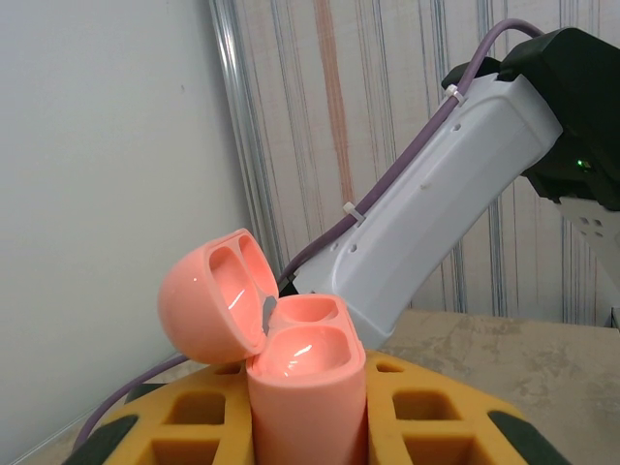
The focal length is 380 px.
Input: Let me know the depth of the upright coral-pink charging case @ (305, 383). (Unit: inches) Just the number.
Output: 2.3
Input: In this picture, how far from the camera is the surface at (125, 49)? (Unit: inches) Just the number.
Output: 29.2
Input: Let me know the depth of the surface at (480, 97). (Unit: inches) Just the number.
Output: 8.9
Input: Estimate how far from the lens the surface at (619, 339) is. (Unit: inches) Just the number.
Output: 22.2
